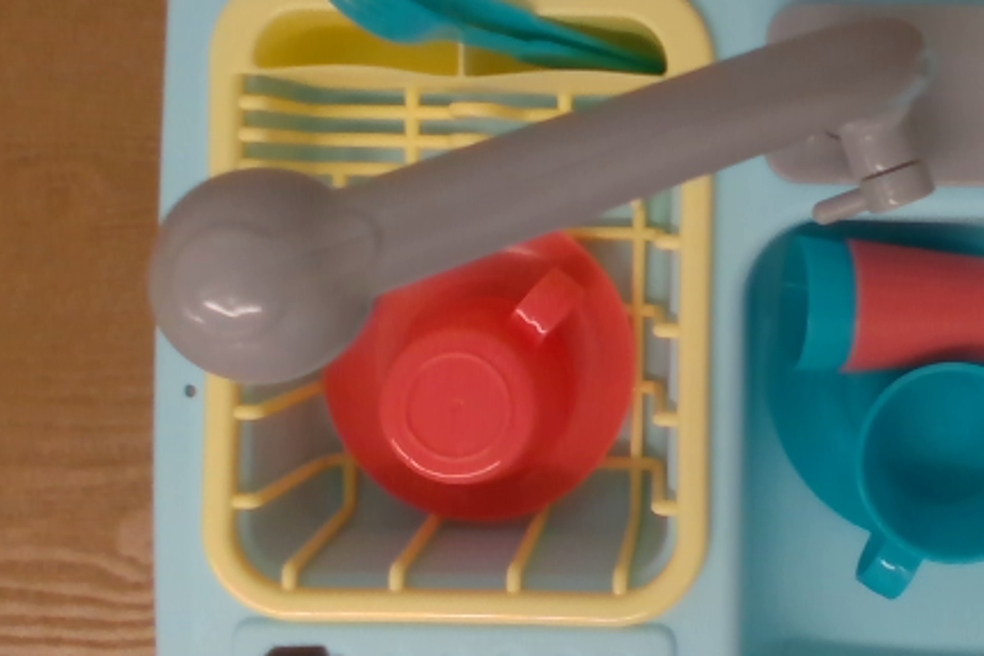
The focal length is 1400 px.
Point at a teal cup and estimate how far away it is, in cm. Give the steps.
Location: (948, 459)
Edge pixels: (957, 365), (957, 563)
Size in the image = 563 − 365 = 198 px
Actual size ≈ 6.0 cm
Depth = focal length × actual size / size in the image = 1400 × 6.0 / 198 = 42.4 cm
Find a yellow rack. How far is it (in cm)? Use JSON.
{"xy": [255, 67], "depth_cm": 39.8}
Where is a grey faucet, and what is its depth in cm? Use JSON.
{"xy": [530, 193], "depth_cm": 21.8}
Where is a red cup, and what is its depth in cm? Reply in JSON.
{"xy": [932, 306], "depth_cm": 41.2}
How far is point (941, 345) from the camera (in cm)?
41.5
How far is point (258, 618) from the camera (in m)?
0.389
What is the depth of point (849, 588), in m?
0.454
